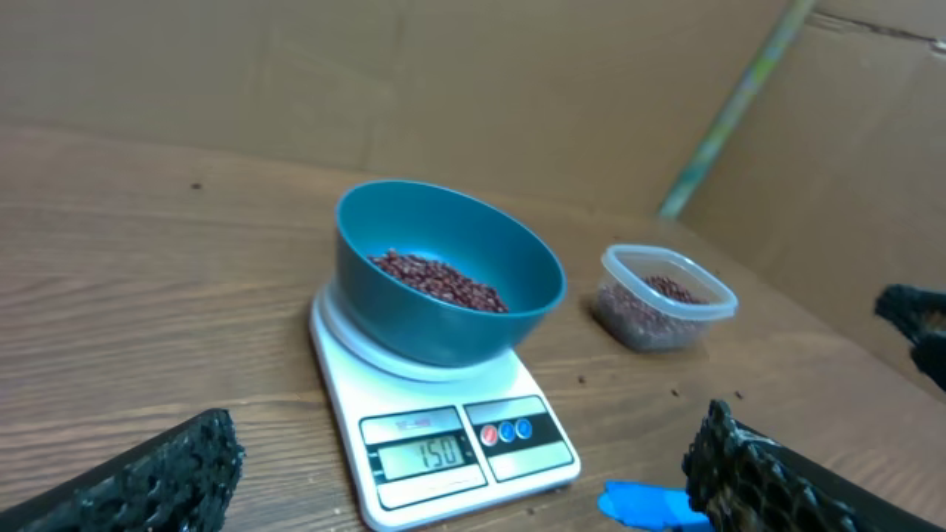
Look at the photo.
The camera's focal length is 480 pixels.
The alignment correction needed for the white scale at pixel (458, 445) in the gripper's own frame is 0.9 centimeters left and 15.8 centimeters down.
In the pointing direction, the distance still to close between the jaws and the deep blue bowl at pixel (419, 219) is 31.5 centimeters.
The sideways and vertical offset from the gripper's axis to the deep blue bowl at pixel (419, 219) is 4.7 centimeters left and 7.1 centimeters down.
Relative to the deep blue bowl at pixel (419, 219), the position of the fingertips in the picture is lower.
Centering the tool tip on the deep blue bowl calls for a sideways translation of 4.7 centimeters left.
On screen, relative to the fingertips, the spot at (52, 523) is lower.
